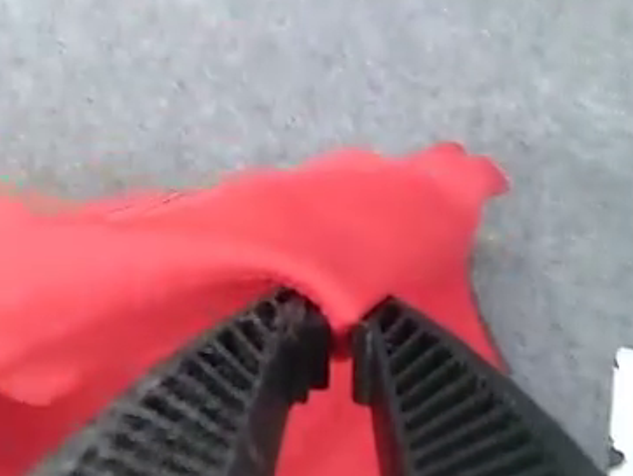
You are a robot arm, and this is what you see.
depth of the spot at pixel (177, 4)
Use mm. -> 333 mm from the camera.
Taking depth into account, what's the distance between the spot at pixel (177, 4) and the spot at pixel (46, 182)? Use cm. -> Straight line: 9.0 cm.
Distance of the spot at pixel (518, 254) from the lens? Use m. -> 0.301 m from the camera.
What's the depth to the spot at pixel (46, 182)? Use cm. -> Looks like 32.5 cm.
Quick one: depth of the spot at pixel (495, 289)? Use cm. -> That's 29.9 cm.
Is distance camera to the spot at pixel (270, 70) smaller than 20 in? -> Yep.
